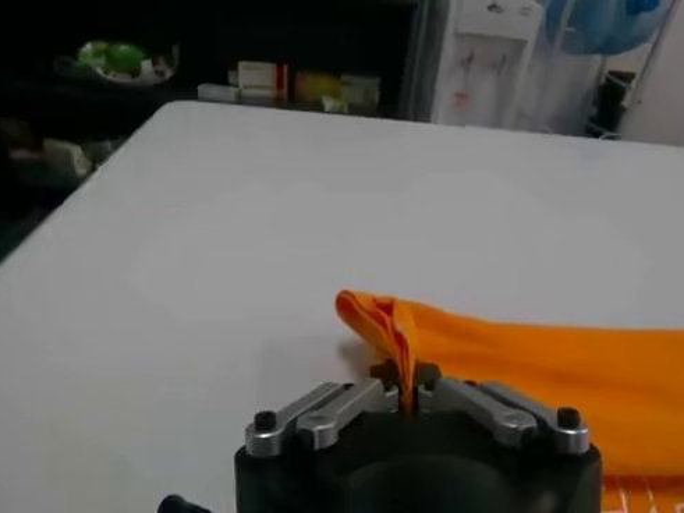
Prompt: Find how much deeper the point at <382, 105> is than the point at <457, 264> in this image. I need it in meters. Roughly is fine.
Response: by 1.4 m

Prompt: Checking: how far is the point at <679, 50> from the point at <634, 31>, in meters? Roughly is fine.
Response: 0.7 m

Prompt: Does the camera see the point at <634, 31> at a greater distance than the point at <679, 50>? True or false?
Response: false

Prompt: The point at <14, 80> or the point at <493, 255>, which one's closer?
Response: Should be the point at <493, 255>.

